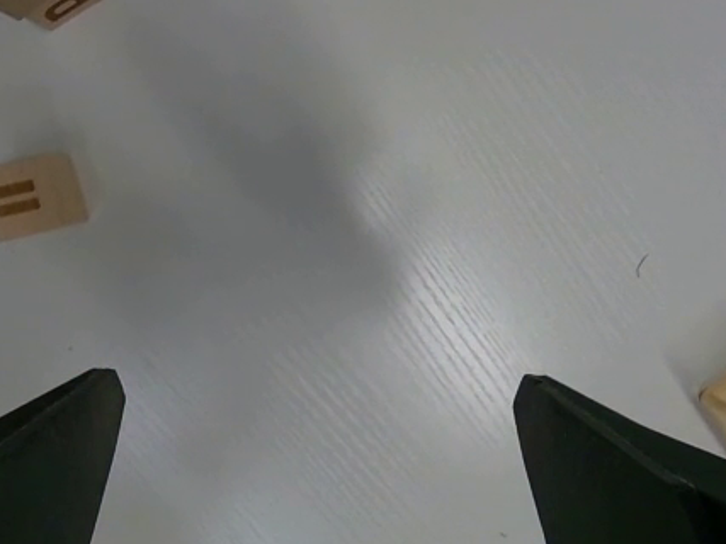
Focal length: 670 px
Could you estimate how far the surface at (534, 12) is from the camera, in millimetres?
296 millimetres, roughly.

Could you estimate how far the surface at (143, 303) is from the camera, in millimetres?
302 millimetres, roughly.

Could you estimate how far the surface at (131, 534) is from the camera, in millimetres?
317 millimetres, roughly.

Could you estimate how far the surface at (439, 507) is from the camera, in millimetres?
325 millimetres, roughly.

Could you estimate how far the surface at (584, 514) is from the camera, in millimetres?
112 millimetres, roughly.

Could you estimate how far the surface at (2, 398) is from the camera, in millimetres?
304 millimetres, roughly.

